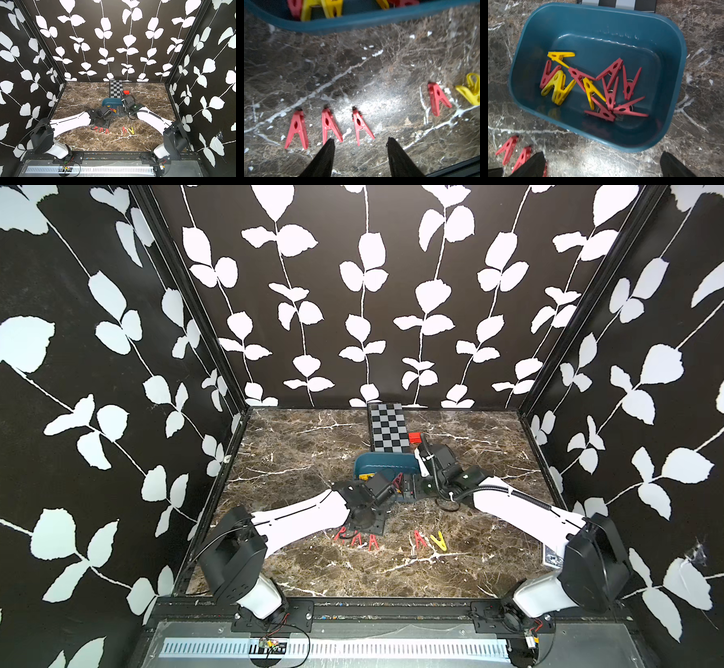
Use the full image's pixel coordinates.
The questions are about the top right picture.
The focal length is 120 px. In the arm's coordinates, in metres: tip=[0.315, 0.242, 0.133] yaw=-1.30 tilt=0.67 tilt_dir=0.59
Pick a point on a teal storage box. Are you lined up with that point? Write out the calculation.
Teal storage box: pixel (599, 24)
Spot straight below the gripper: (613, 140)
Gap right in the picture ≈ -0.025 m
Gap up in the picture ≈ 0.165 m
Picture right, in the arm's axes = (cos(yaw), sin(yaw)) = (cos(-1.30), sin(-1.30)) = (0.267, -0.964)
Picture up, in the arm's axes = (-sin(yaw), cos(yaw)) = (0.964, 0.267)
Move = gap right * picture right + gap up * picture up = -0.025 * (0.267, -0.964) + 0.165 * (0.964, 0.267) = (0.152, 0.068) m
Target = tip + move = (0.315, 0.242) + (0.152, 0.068) = (0.467, 0.310) m
Distance to move = sqrt(0.152^2 + 0.068^2) = 0.167 m
Lined up (within 0.02 m)? 0.167 >= 0.02, so no
